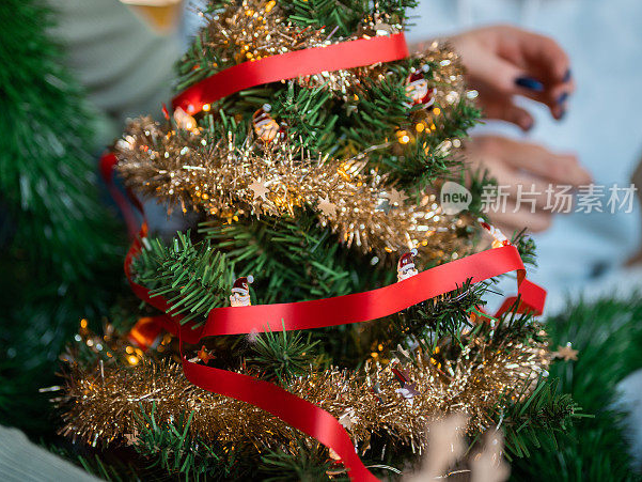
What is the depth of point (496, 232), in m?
0.38
